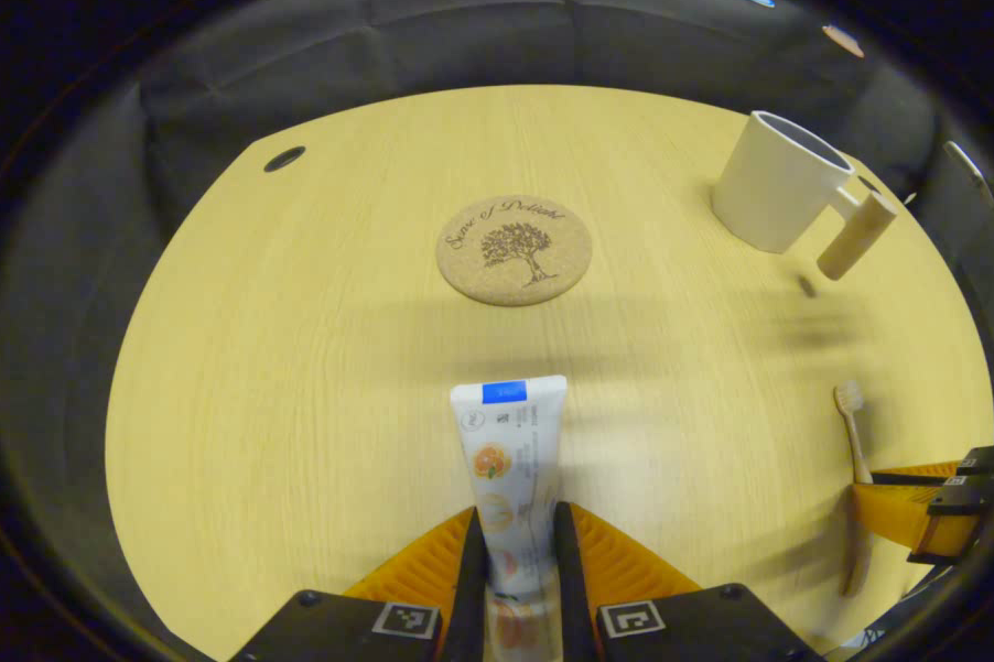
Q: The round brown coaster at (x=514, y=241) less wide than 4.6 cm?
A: no
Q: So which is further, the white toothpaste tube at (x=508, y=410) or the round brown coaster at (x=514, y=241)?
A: the round brown coaster
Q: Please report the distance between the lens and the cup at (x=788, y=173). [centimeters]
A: roughly 13.3 cm
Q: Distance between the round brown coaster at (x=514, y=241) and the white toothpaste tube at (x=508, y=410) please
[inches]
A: roughly 5.3 in
